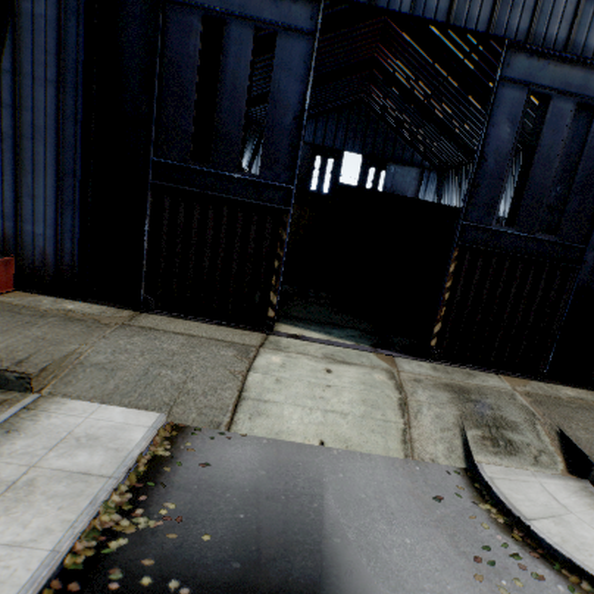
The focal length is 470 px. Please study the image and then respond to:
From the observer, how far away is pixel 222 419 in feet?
37.9

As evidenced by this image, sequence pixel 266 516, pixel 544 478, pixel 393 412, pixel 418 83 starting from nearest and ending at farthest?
1. pixel 266 516
2. pixel 544 478
3. pixel 393 412
4. pixel 418 83

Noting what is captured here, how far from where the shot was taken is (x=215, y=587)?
6744 mm

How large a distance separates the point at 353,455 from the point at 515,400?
6.52 metres

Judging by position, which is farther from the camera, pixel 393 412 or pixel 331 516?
pixel 393 412

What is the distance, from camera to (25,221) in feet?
56.2

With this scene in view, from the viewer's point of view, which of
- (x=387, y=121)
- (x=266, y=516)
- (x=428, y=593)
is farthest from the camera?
(x=387, y=121)

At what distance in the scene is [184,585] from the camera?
672 centimetres

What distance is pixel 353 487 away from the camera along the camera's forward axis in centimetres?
961

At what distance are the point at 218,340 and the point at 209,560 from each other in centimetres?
872

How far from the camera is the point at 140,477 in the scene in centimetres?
913

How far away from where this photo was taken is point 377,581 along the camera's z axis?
713 centimetres

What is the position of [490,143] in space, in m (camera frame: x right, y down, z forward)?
(6.32, -4.89, 15.18)

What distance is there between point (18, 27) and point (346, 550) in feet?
56.6

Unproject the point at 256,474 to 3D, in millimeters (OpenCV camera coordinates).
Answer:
(-818, 3751, 9668)

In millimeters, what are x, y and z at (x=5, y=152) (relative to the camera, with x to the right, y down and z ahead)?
(-9098, -4419, 16727)

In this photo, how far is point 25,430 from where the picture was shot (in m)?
9.89

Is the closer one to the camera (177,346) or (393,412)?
(393,412)

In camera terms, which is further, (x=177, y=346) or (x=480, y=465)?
(x=177, y=346)

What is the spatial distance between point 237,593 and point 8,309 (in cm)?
1215

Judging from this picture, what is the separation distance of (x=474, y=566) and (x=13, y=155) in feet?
57.8

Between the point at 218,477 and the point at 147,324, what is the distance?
774 cm

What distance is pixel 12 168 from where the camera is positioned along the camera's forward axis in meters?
16.8
